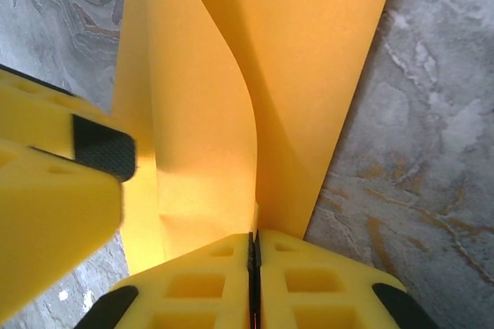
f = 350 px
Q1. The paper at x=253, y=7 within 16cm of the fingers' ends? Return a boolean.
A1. true

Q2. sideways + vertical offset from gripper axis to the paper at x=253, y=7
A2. 0.1cm left, then 6.0cm up

